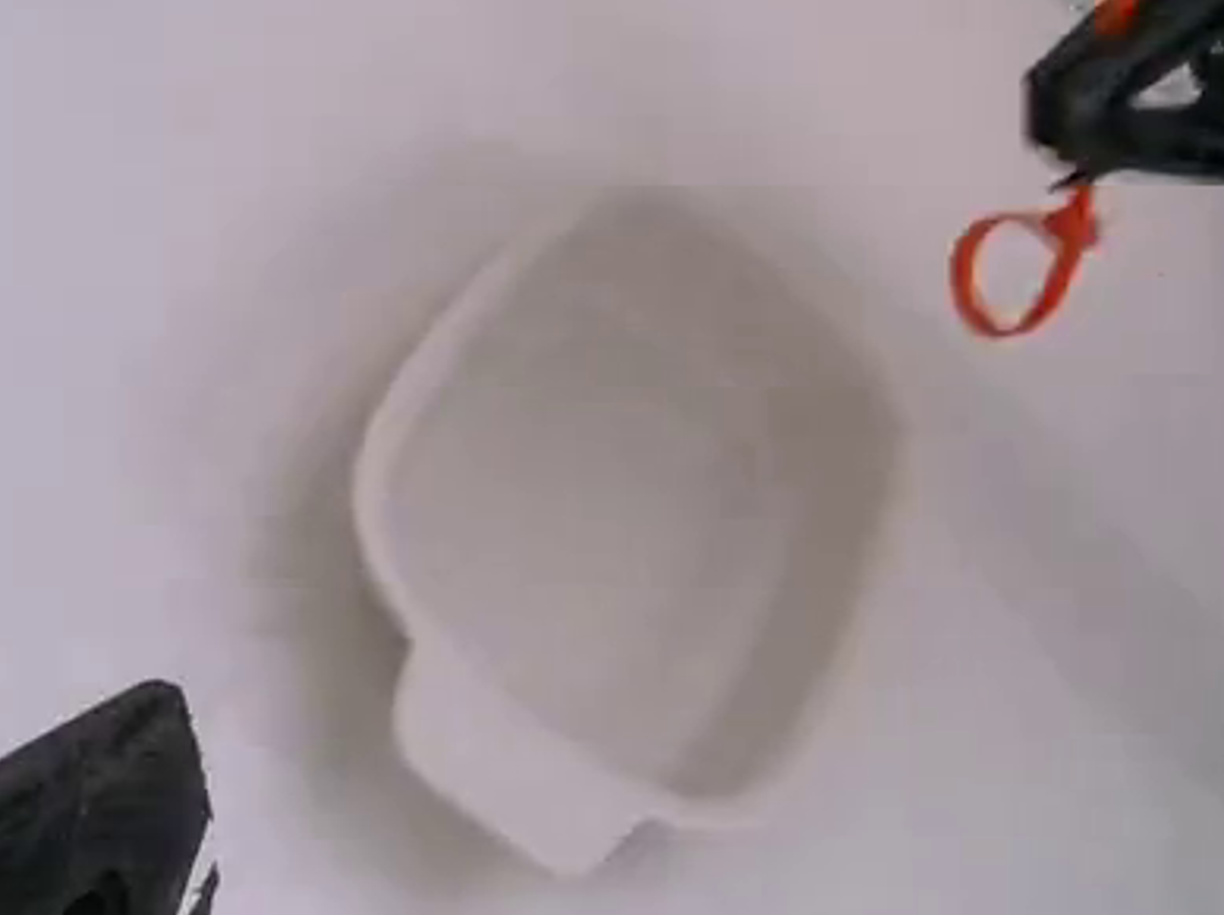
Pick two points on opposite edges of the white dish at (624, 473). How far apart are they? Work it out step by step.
True size ≈ 14.1 cm
Opposite edges: (400, 375), (825, 690)
Apparent size = √((825 - 400)² + (690 - 375)²) = 529 px
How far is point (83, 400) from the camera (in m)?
0.286
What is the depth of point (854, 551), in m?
0.377
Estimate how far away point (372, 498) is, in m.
0.274
